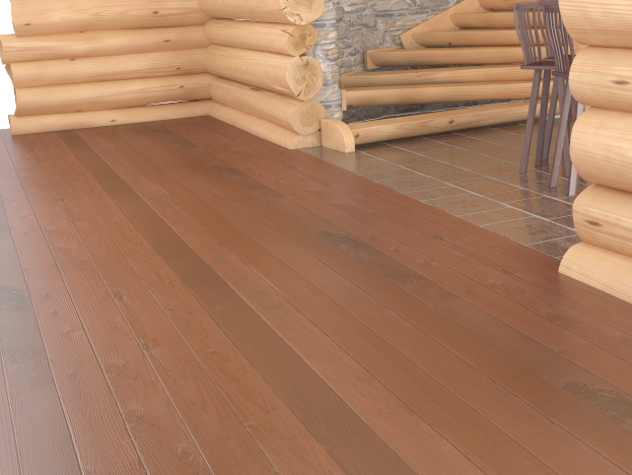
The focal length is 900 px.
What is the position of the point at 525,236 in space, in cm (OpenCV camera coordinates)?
(128, 0, 541)

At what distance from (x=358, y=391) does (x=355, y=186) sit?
368cm

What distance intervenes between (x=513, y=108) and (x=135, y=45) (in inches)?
184

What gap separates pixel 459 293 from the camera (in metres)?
4.53

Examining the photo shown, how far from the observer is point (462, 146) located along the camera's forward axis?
8407 millimetres

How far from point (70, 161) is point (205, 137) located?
5.04 ft

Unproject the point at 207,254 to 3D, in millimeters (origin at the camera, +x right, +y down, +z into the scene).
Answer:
(-654, 102, 5539)

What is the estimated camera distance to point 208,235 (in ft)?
19.5

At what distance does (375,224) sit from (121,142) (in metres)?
4.74

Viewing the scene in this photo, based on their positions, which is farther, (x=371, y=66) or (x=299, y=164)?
(x=371, y=66)

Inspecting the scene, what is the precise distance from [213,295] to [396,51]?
236 inches

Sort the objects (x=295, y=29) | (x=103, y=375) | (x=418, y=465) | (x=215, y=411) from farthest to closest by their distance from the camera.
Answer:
(x=295, y=29), (x=103, y=375), (x=215, y=411), (x=418, y=465)

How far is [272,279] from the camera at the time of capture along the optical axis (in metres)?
4.97

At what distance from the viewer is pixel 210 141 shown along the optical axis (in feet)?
31.4

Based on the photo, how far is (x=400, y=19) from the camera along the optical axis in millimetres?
10314

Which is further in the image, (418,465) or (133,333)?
(133,333)

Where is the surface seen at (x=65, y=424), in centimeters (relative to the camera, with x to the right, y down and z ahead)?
(-94, 71, 348)

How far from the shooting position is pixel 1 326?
4583mm

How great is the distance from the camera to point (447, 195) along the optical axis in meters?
6.58

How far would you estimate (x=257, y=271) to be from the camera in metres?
5.13

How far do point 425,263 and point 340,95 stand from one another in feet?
13.7

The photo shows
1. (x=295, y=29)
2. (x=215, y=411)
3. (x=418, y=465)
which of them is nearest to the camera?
(x=418, y=465)

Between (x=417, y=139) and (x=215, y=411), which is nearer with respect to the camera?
(x=215, y=411)
